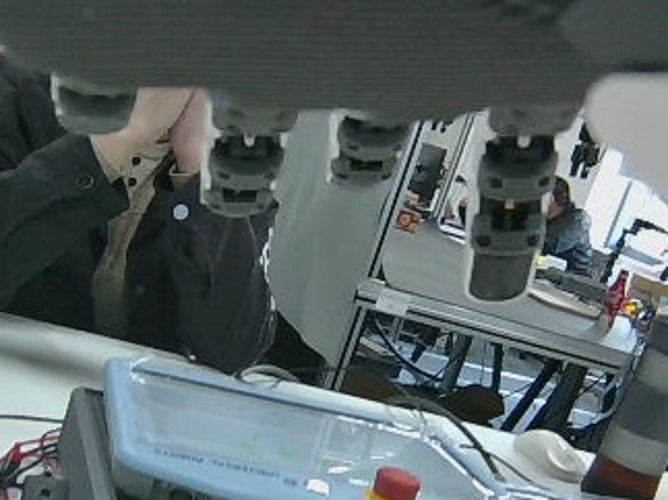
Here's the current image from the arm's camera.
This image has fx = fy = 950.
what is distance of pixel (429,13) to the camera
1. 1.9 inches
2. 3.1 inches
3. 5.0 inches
2.
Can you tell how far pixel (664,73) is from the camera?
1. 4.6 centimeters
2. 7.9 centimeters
2.
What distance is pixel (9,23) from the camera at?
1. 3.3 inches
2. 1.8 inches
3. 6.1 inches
1.
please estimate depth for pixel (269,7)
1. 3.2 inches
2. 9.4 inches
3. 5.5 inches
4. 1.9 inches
1.
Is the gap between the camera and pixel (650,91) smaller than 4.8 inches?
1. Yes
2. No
1.
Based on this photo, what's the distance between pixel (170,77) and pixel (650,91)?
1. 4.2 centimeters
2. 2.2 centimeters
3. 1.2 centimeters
1.
